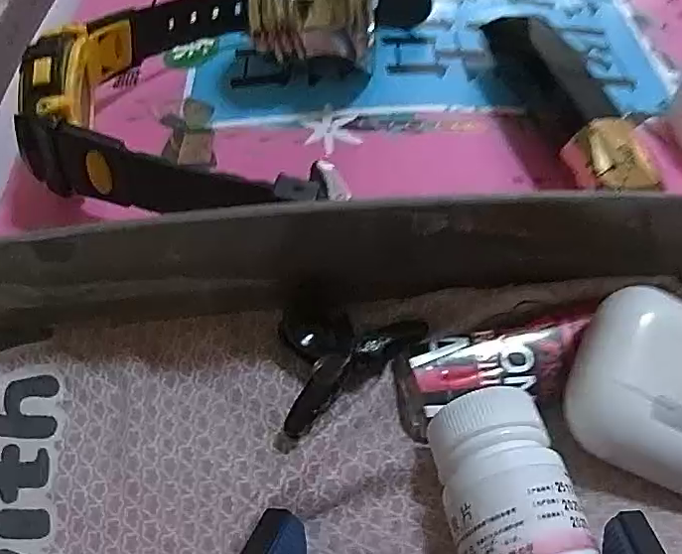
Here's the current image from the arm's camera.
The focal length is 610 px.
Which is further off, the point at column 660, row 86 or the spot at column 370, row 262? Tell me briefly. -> The point at column 660, row 86 is more distant.
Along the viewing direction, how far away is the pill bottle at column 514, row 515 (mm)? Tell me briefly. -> I'd estimate 103 millimeters.
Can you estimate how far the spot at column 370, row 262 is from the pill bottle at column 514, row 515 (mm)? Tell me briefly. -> I get 64 millimeters.
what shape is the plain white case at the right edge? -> it's a rounded, smooth shape like a pebble with soft corners.
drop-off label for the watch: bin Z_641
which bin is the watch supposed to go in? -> the watch should go in bin Z_641.
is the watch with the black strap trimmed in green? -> no, its trim is yellow
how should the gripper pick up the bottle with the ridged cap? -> grip it gently around the sides, without crushing it
